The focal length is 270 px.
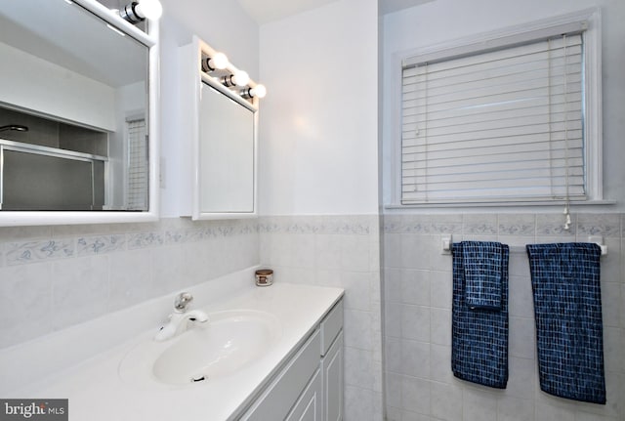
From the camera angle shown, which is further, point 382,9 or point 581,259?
point 382,9

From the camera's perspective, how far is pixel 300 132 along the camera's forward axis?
163cm

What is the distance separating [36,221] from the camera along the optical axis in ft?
2.15

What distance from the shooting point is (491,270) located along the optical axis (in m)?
1.36

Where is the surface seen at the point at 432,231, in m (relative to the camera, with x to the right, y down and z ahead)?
(0.70, 0.12, 1.55)

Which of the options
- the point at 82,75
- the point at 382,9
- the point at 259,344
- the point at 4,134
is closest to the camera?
the point at 4,134

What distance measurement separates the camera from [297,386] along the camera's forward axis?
0.92m

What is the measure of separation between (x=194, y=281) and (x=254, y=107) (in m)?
0.99

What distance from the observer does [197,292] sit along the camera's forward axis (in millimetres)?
1192

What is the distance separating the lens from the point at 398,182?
164cm

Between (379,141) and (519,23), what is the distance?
0.93 m

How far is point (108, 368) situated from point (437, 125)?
5.92 ft

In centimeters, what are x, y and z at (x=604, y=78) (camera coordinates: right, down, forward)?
(139, -63, 127)

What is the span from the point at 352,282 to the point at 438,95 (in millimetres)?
1208

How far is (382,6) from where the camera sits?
1579mm

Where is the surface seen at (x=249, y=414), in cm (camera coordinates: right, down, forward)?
(-15, 50, 65)

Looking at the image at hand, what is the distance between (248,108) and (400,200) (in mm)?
1046

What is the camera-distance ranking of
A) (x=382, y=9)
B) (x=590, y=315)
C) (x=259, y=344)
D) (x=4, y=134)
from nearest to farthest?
(x=4, y=134), (x=259, y=344), (x=590, y=315), (x=382, y=9)

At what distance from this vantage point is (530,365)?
4.48 feet

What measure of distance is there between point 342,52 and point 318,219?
98 centimetres

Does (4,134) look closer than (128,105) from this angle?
Yes

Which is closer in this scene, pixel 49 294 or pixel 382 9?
pixel 49 294

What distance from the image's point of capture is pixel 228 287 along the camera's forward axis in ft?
4.53
